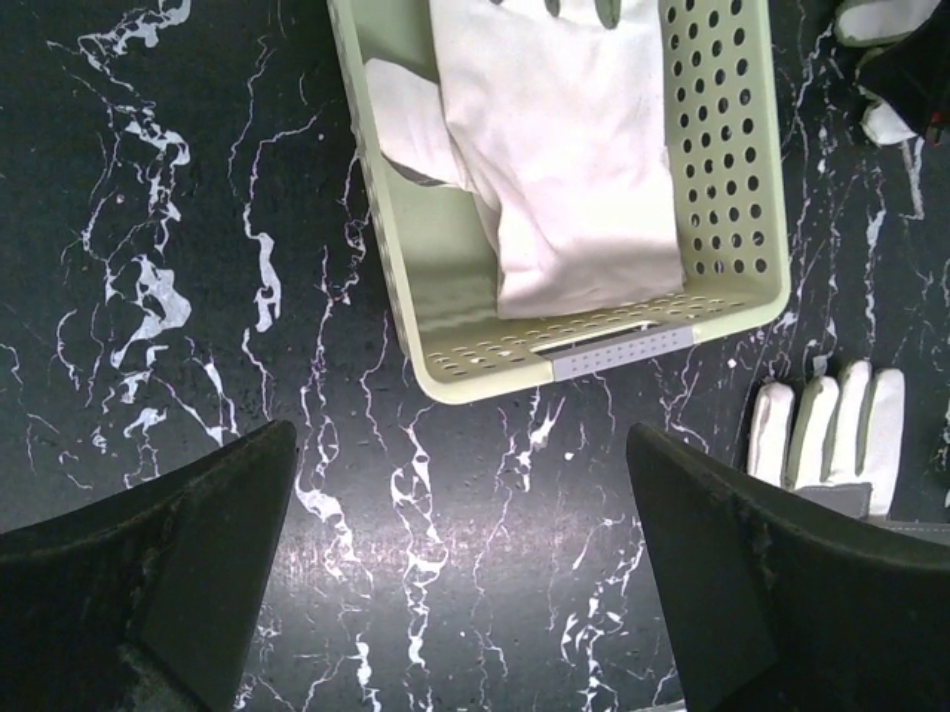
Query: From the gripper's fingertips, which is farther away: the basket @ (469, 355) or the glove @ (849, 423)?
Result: the glove
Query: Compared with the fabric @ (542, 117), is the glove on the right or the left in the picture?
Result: right
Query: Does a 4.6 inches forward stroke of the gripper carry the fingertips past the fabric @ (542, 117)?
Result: no
